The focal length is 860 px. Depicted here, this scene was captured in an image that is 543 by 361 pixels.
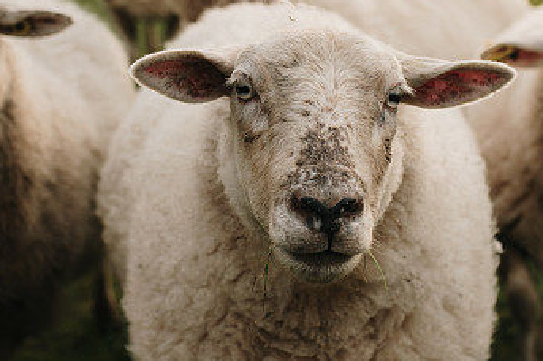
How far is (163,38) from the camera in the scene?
7572 millimetres

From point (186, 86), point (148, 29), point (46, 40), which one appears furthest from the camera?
point (148, 29)

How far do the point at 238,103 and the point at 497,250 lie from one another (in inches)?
51.3

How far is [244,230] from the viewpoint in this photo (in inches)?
108

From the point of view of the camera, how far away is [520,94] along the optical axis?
395 cm

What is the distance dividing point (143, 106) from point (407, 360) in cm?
161

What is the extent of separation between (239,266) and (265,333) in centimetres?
22

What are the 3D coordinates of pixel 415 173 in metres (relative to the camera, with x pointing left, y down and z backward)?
(-0.47, -0.03, -2.84)

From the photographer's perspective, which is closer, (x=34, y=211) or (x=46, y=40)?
(x=34, y=211)

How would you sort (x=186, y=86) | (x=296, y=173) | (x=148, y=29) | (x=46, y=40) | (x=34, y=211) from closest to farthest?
(x=296, y=173), (x=186, y=86), (x=34, y=211), (x=46, y=40), (x=148, y=29)

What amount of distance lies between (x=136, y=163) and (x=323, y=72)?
1.27m

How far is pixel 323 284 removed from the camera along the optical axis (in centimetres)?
245

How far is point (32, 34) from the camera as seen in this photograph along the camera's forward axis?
3.51 m

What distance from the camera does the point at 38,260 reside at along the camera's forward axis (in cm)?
359

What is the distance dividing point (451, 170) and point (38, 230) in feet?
5.56

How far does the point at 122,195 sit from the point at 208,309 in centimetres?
83

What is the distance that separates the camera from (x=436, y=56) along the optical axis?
442 cm

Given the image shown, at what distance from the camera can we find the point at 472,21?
4.89 metres

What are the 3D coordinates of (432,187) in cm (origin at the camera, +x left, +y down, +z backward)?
(-55, 2, -293)

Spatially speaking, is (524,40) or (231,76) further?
(524,40)

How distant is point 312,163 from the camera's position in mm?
2198

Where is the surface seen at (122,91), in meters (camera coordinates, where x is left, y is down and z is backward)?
(0.77, -0.47, -4.45)

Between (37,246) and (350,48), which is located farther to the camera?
(37,246)
